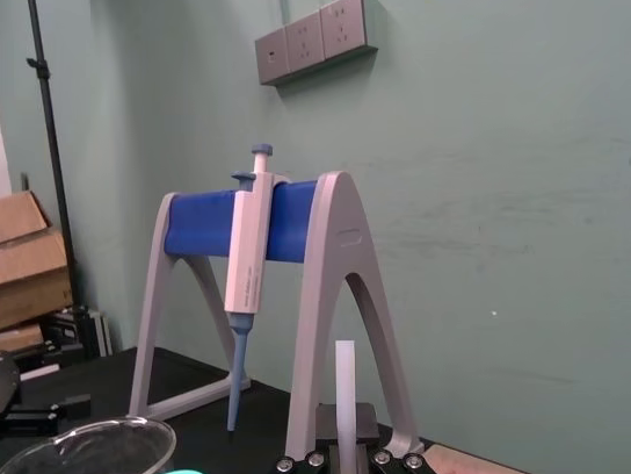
### If you measured from the camera, would the spot at pixel (313, 266) or the spot at pixel (99, 322) be closer?
the spot at pixel (313, 266)

### Estimate the distance between the camera and the spot at pixel (8, 311). Roughly is fine.
approx. 164 cm

### What is the true 3D distance from the spot at pixel (8, 311) to the spot at pixel (33, 317)? Roughly is fine.
approx. 8 cm

### please estimate depth for the spot at pixel (412, 38)
Roughly is fine.
approx. 72 cm

### Range to the spot at pixel (33, 317)? Roughly is fine.
approx. 169 cm

### In this image, which is closer: the spot at pixel (623, 294) or the spot at pixel (468, 297)?
the spot at pixel (623, 294)

